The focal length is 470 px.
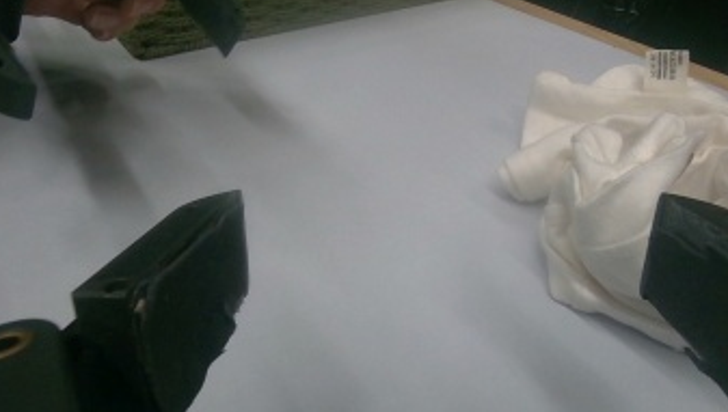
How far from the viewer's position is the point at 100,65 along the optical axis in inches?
13.74

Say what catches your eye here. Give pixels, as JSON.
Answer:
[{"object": "cloth", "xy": [698, 147]}]

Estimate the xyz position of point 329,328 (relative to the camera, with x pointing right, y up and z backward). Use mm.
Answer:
(-13, -48, -185)

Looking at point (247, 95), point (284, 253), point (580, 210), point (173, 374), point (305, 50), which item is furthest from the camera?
point (305, 50)

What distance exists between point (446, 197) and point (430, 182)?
0.047 ft

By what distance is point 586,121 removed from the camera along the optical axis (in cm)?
26.8

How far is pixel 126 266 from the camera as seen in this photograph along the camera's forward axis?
68 millimetres

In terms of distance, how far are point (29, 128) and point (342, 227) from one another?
0.661ft

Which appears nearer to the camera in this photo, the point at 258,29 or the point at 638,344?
the point at 638,344

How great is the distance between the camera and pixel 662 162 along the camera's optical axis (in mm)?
162

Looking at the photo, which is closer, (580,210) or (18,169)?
(580,210)

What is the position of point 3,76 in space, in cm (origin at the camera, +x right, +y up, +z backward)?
(-13.5, 4.9, -18.3)

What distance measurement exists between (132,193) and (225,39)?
3.57 inches

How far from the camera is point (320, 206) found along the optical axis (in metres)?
0.24

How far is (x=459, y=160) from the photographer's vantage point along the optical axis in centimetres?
27.4

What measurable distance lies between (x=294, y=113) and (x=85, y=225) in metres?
0.14

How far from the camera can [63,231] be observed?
0.22 meters

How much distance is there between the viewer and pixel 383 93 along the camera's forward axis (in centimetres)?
33.3
